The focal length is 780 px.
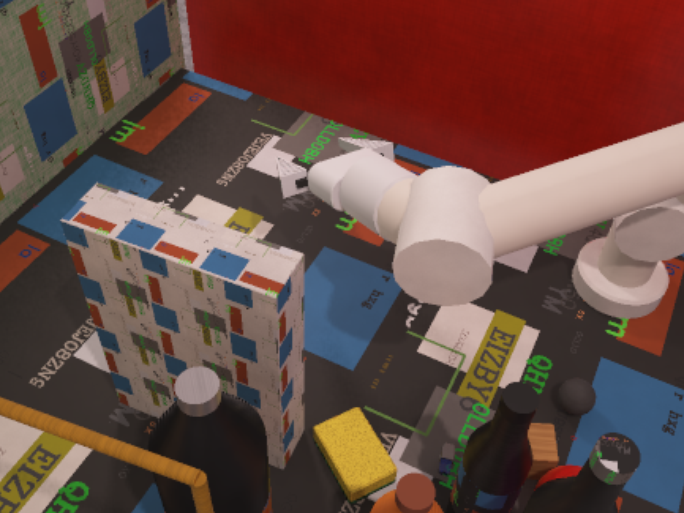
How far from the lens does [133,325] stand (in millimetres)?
734

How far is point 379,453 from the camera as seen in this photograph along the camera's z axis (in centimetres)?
80.8

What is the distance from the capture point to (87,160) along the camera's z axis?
1.139m

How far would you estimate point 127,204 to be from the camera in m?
0.672

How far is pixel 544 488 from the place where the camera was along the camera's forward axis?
0.606m

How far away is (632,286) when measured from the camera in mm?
962

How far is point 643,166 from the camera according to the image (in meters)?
0.712

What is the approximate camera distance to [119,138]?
3.853ft

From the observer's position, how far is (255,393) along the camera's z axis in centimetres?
73.1
